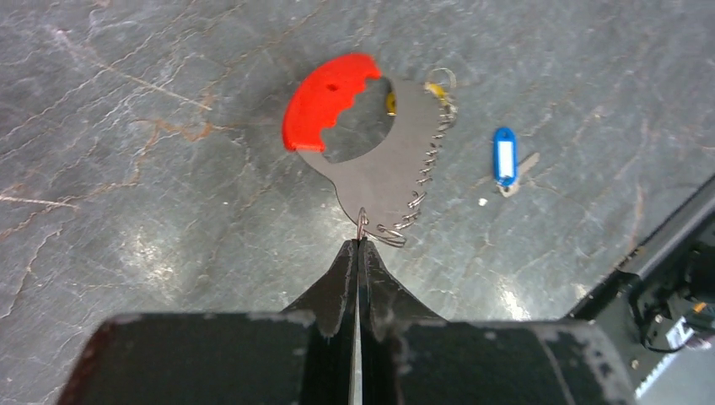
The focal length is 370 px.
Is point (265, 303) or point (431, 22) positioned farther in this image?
point (431, 22)

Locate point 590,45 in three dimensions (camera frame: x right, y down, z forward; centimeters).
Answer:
(21.3, -14.7, 33.7)

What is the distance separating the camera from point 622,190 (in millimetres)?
370

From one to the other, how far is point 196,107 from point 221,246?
3.36 inches

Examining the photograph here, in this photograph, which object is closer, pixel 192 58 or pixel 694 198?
pixel 192 58

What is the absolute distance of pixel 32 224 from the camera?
7.46 inches

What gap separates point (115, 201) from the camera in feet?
0.665

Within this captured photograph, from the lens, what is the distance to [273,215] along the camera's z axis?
237 millimetres

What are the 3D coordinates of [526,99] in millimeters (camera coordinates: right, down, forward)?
(140, -89, 312)

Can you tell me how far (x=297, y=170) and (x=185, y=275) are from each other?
0.307 ft

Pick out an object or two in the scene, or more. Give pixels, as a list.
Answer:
- keyring (379,173)

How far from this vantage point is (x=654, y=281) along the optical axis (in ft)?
1.280

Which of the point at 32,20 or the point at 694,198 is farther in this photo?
the point at 694,198

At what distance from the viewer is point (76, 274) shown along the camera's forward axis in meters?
0.198

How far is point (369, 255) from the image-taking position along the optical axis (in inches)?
4.93

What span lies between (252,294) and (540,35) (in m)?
0.313

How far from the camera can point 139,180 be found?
0.207 m

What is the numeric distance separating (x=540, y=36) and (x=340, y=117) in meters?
0.200
